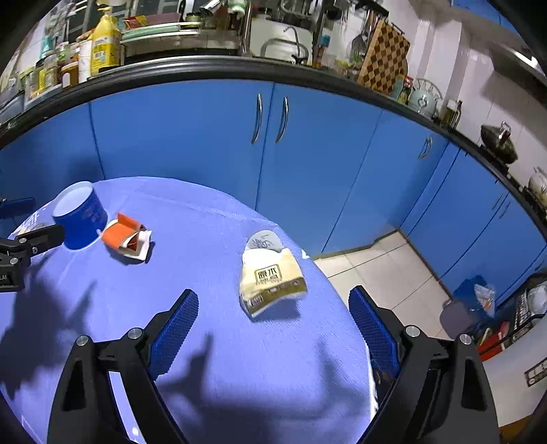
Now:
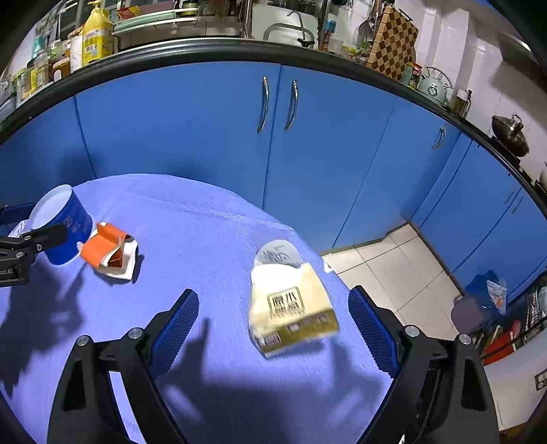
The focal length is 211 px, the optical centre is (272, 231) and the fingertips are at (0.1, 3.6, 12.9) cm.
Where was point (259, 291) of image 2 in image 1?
[248, 268]
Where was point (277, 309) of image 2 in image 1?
[262, 279]
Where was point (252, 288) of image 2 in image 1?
[243, 267]
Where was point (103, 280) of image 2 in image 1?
[119, 261]
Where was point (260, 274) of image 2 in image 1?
[249, 256]
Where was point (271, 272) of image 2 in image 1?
[258, 254]
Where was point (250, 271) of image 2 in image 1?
[241, 254]
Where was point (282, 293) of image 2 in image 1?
[265, 269]
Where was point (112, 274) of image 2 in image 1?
[129, 254]
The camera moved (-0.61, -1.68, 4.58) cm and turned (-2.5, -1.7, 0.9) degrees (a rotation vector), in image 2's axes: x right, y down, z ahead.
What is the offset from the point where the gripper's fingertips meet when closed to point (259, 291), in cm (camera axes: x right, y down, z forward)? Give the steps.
In image 1: (248, 268)
Lens distortion: small
With the camera's turn undone = (248, 268) rotated by (2.5, 1.7, -0.9) degrees = (255, 259)
Disparity in y = 259 - 291 = -32 px
Pixels from centre = 259 - 231 = 28 px
Depth = (focal length · move down - pixels from centre · move ahead) / disparity = (211 · (-1.68) - 28 · 4.58) / (-32) = (-354.48 - 128.24) / (-32) = -482.72 / (-32) = 15.1 cm
Right of the camera = (x - centre x) · depth / focal length = (259 - 272) · 15.1 / 211 = -0.9 cm
Down from the camera = (y - centre y) · depth / focal length = (291 - 231) · 15.1 / 211 = 4.3 cm
From the fingertips = (right, down, depth) - fingertips = (-0.9, 4.3, 15.1) - (0.1, 3.6, 12.9) = (-1.0, 0.7, 2.2) cm
Between the fingers? no
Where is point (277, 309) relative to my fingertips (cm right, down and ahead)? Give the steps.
In image 1: (262, 279)
Lens distortion: small
With the camera's turn undone = (262, 279) rotated by (2.5, 1.7, -0.9) degrees = (269, 269)
Disparity in y = 269 - 309 = -40 px
Pixels from centre = 269 - 231 = 38 px
Depth = (focal length · move down - pixels from centre · move ahead) / disparity = (211 · (-1.68) - 38 · 4.58) / (-40) = (-354.48 - 174.04) / (-40) = -528.52 / (-40) = 13.2 cm
Right of the camera ≈ 0.3 cm
Down from the camera ≈ 5.1 cm
From the fingertips = (right, down, depth) - fingertips = (0.3, 5.1, 13.2) - (0.1, 3.6, 12.9) = (0.2, 1.5, 0.3) cm
Between the fingers? maybe
